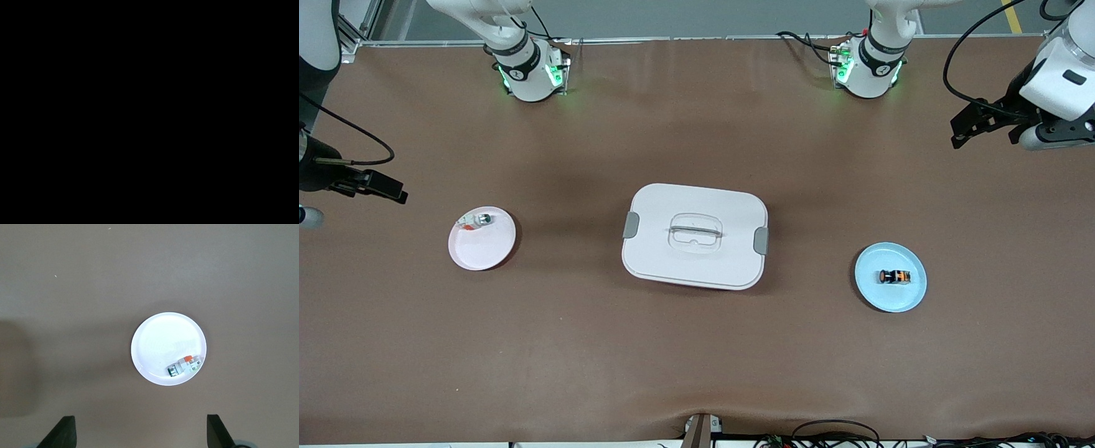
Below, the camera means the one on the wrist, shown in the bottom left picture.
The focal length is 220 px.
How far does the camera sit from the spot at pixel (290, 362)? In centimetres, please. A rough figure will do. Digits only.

56

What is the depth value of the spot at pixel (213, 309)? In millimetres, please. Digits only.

542

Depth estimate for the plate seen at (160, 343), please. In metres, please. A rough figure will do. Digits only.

0.55

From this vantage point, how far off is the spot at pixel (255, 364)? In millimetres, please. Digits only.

566

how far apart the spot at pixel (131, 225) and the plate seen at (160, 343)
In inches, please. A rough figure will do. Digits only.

11

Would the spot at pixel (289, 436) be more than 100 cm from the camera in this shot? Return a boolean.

False

